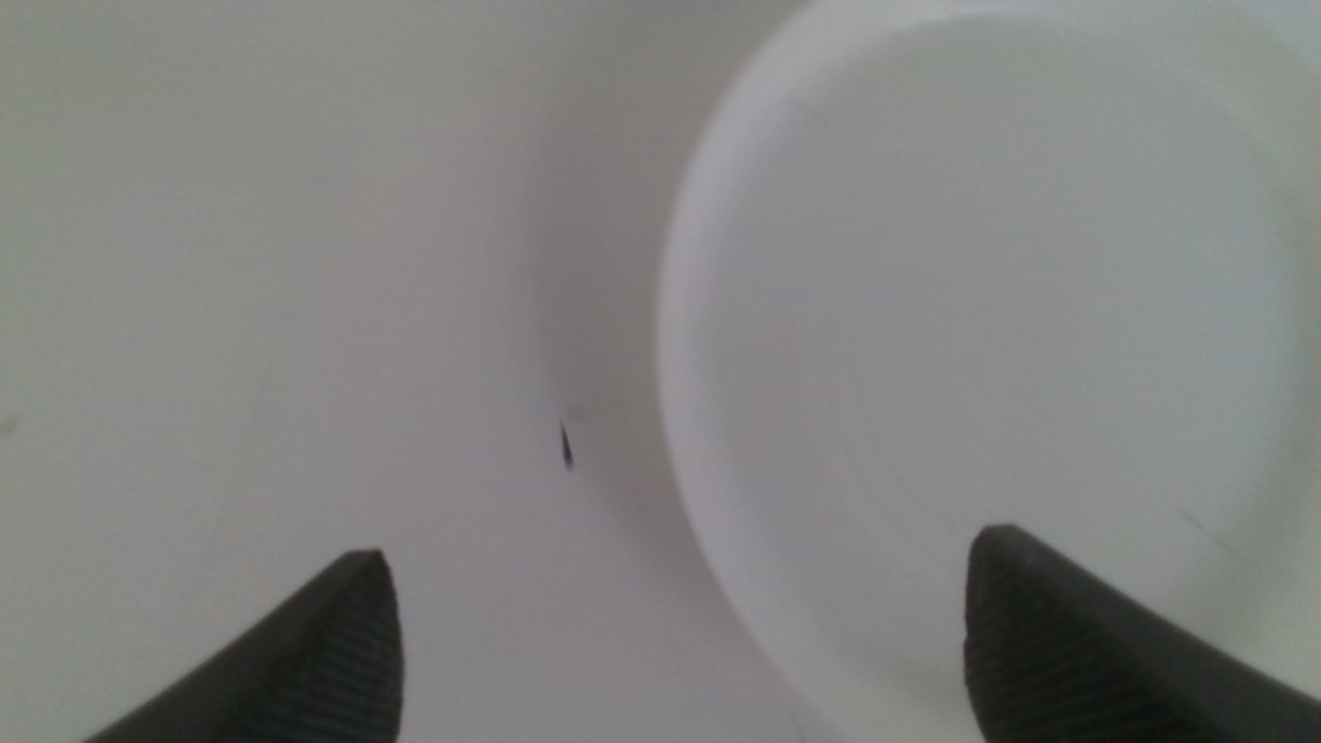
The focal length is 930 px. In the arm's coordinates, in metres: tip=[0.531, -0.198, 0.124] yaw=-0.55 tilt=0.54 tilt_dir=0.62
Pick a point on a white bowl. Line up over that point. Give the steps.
White bowl: pixel (991, 329)
Going straight down, the gripper lands at: (587, 564)
Gap right in the picture ≈ 0.100 m
Gap up in the picture ≈ 0.054 m
Picture right, in the arm's axes = (cos(yaw), sin(yaw)) = (cos(-0.55), sin(-0.55)) = (0.853, -0.523)
Picture up, in the arm's axes = (-sin(yaw), cos(yaw)) = (0.523, 0.853)
Move = gap right × picture right + gap up × picture up = 0.100 × (0.853, -0.523) + 0.054 × (0.523, 0.853) = (0.114, -0.006) m
New position = tip + move = (0.531, -0.198) + (0.114, -0.006) = (0.645, -0.204) m
Length of the move = √(0.114² + (-0.006)²) = 0.114 m
Lined up before the move (within 0.02 m)? 0.114 ≥ 0.02, so no
